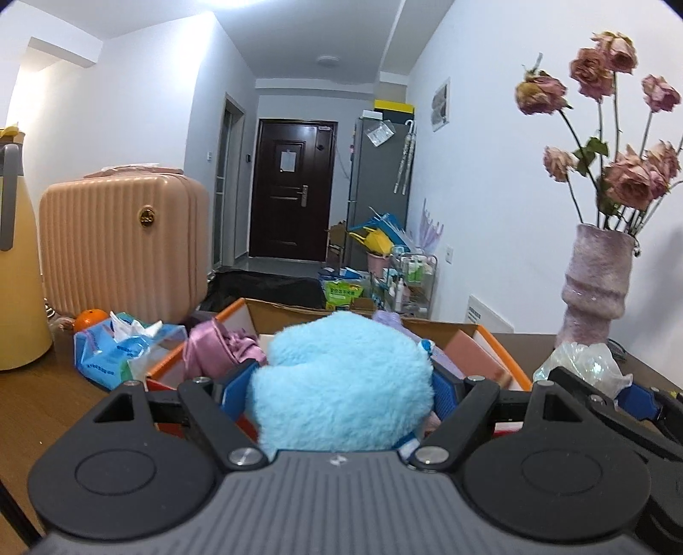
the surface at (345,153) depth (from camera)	4.37 m
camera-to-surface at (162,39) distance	1.98 m
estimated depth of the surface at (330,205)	4.59 m
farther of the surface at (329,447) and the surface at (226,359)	the surface at (226,359)
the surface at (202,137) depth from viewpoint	2.59 m
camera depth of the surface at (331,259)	4.43 m
